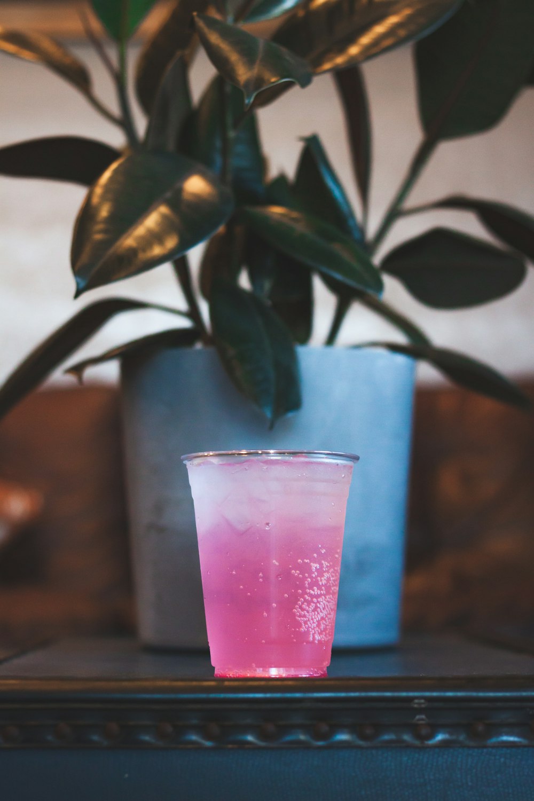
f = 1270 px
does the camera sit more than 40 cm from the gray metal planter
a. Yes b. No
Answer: a
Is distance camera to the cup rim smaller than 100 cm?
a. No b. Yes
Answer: b
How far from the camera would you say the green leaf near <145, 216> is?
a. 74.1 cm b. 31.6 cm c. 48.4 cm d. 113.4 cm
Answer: a
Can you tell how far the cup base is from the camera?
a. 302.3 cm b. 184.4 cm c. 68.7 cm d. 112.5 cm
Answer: c
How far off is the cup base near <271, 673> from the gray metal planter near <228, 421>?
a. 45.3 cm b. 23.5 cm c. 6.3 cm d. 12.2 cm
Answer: b
